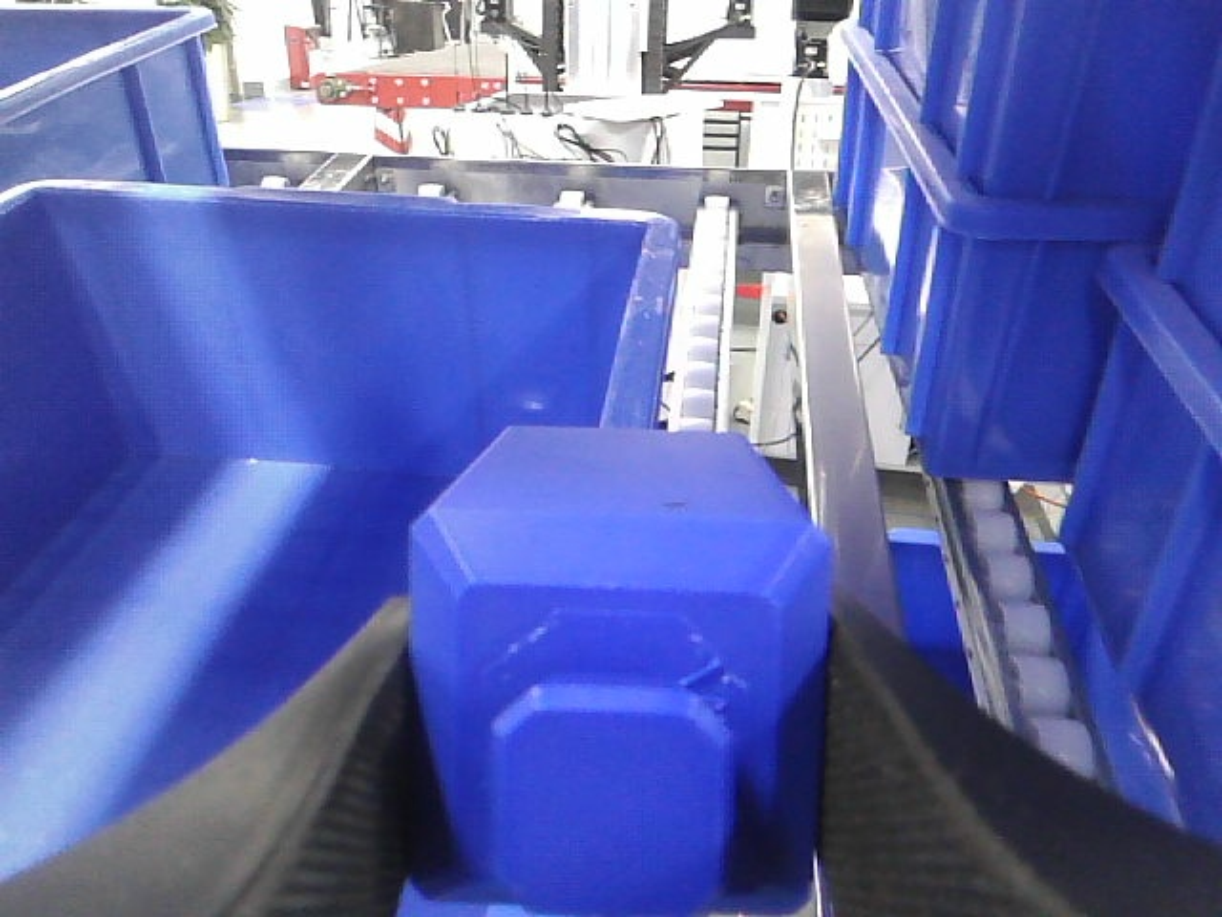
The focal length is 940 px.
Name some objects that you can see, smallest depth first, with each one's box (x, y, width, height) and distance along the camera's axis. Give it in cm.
1. roller conveyor: [928, 478, 179, 307]; 46.6 cm
2. blue plastic bin: [0, 4, 227, 185]; 73.3 cm
3. roller conveyor: [666, 195, 71, 237]; 77.5 cm

